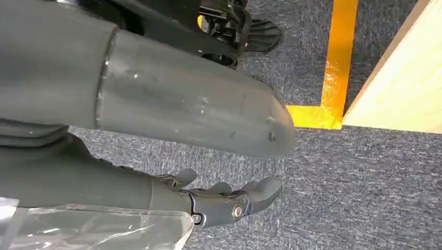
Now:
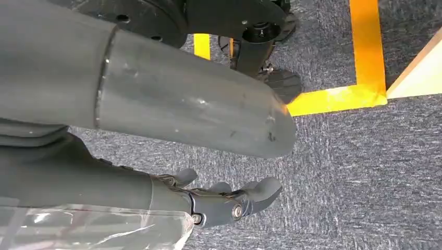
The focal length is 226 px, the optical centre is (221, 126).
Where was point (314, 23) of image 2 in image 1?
[296, 41]
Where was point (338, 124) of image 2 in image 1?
[297, 139]
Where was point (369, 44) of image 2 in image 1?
[338, 71]
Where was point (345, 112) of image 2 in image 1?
[305, 129]
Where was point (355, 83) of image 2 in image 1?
[319, 104]
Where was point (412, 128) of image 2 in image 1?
[356, 155]
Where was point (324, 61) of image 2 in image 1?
[297, 79]
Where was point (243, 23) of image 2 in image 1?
[199, 51]
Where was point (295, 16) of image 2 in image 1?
[280, 31]
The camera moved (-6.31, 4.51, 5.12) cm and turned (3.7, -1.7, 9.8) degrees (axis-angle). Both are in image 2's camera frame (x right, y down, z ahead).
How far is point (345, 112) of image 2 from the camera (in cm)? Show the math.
Match in image 1: (305, 129)
Lens distortion: small
Corrected for the turn = (305, 129) rotated by (-3.7, 1.7, -9.8) degrees = (313, 129)
Parallax in x = 313 - 345 = -32 px
Pixels from centre = 313 - 221 = 92 px
Depth = (focal length * move right - pixels from centre * move ahead) / parallax = (226 * (-6.31) - 92 * 5.12) / (-32) = (-1426.06 - 471.04) / (-32) = -1897.1 / (-32) = 59.3 cm
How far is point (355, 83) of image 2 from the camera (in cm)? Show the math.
Match in image 1: (319, 104)
Lens distortion: small
Corrected for the turn = (319, 104) rotated by (-3.7, 1.7, -9.8) degrees = (322, 101)
Parallax in x = 322 - 355 = -33 px
Pixels from centre = 322 - 221 = 101 px
Depth = (focal length * move right - pixels from centre * move ahead) / parallax = (226 * (-6.31) - 101 * 5.12) / (-33) = (-1426.06 - 517.12) / (-33) = -1943.18 / (-33) = 58.9 cm
